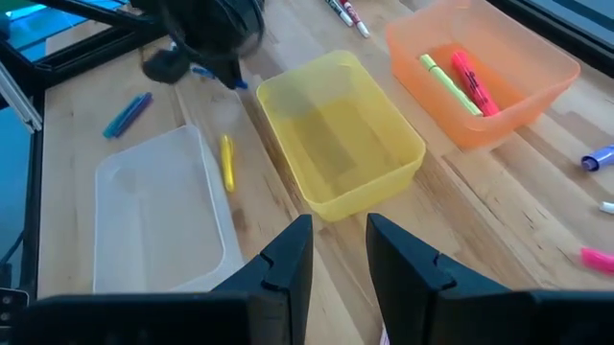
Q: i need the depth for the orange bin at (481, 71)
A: 16.2 inches.
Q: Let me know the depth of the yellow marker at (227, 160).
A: 15.9 inches.
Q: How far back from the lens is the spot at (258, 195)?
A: 14.8 inches.
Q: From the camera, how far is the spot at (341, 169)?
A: 14.7 inches.
